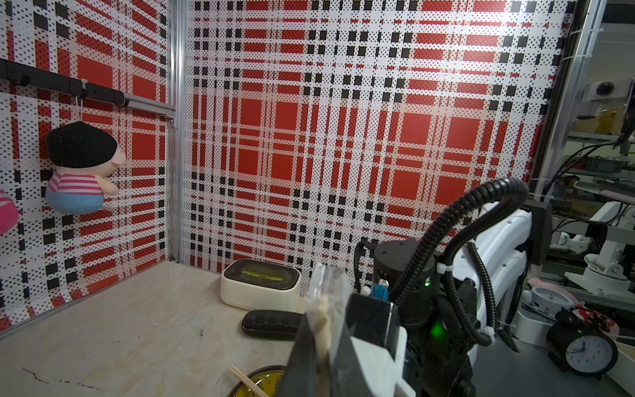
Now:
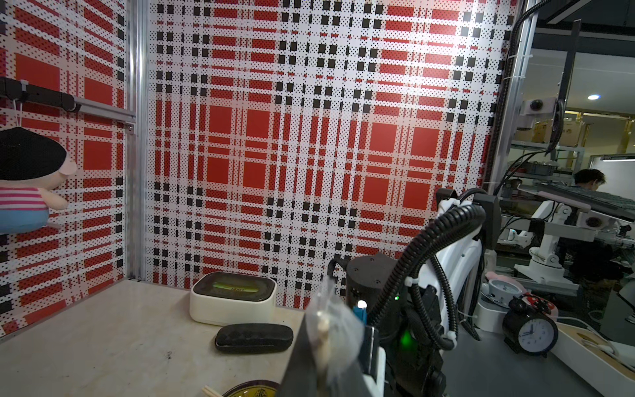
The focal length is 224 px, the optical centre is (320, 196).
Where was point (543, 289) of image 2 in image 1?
[600, 303]
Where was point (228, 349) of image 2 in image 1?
[253, 333]
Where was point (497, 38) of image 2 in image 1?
[558, 12]
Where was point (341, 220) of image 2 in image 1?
[368, 215]
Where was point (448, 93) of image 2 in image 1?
[493, 78]
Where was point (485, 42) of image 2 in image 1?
[541, 17]
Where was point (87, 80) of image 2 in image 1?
[134, 77]
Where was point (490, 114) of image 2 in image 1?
[543, 101]
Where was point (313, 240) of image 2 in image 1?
[338, 233]
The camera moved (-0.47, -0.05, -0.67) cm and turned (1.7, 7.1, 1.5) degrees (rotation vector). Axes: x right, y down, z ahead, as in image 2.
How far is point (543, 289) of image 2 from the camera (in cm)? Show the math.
In image 1: (600, 303)
Lens distortion: small, but non-square pixels can throw off triangulation
Estimated depth ≈ 91.4 cm
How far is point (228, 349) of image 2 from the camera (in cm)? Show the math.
In image 1: (253, 333)
Lens distortion: small, but non-square pixels can throw off triangulation
Estimated depth ≈ 44.9 cm
